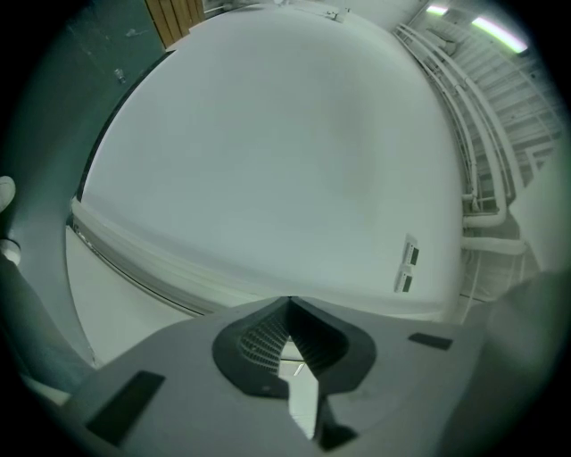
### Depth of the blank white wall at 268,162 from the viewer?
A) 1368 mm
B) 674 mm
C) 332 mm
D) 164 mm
C

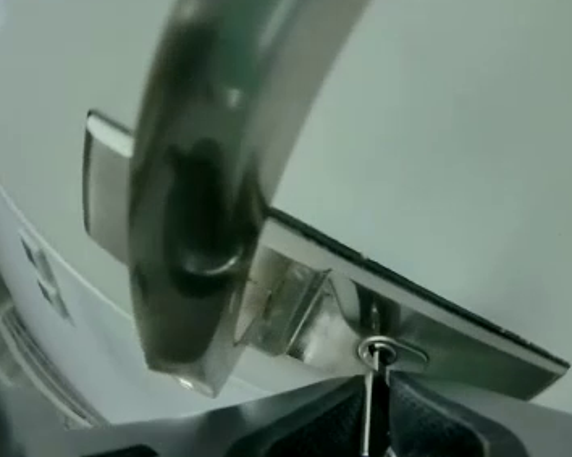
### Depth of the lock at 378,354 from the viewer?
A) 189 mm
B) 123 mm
B

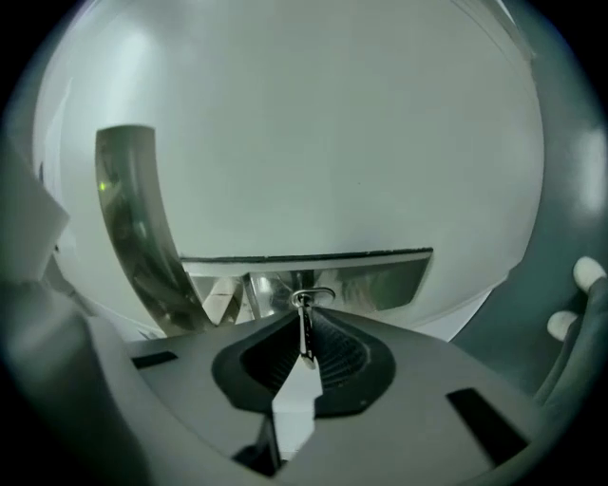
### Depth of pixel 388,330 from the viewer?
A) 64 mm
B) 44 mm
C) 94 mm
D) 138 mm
A

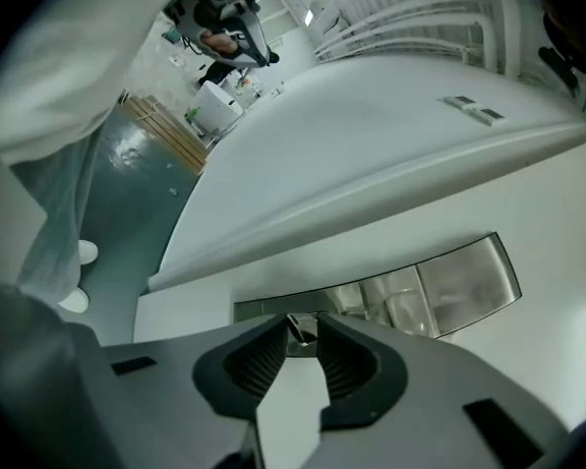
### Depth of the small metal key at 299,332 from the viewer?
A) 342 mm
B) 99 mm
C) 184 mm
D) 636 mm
B

